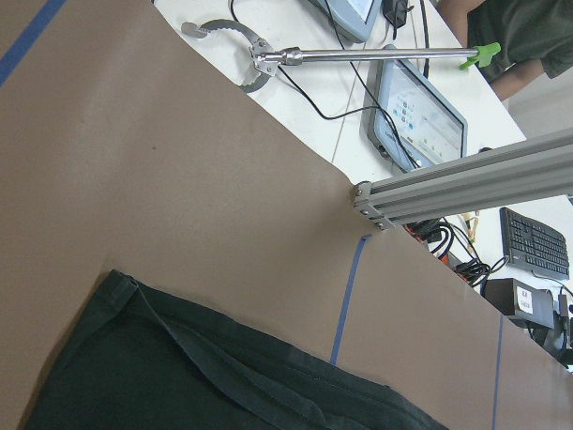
<question>I'd like the distance from the camera to pixel [318, 137]. Roughly is fine.</question>
<answer>about 0.69 metres</answer>
<question>What's the camera depth reading for pixel [450, 362]? Roughly is fine.</question>
<answer>about 0.64 metres</answer>
<question>Give me the depth of pixel [460, 162]. Roughly is fine.</question>
<answer>about 0.46 metres</answer>
